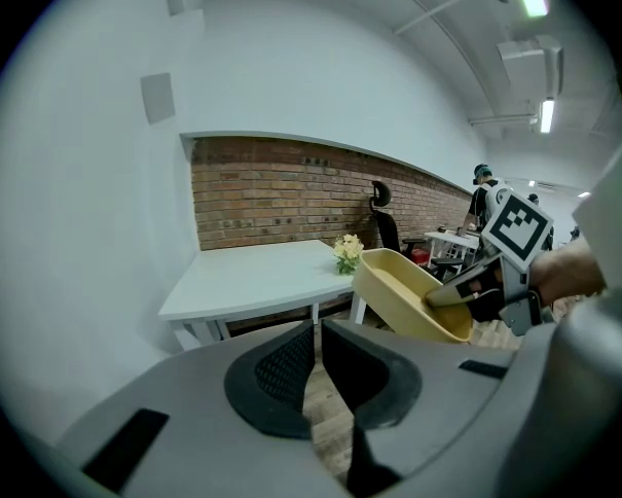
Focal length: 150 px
- viewer distance to the surface at (231, 278): 582 millimeters.
- the surface at (248, 175) rearward offset from the container at (411, 292): 634 millimeters.
- the surface at (188, 180) range from camera: 710 millimeters.
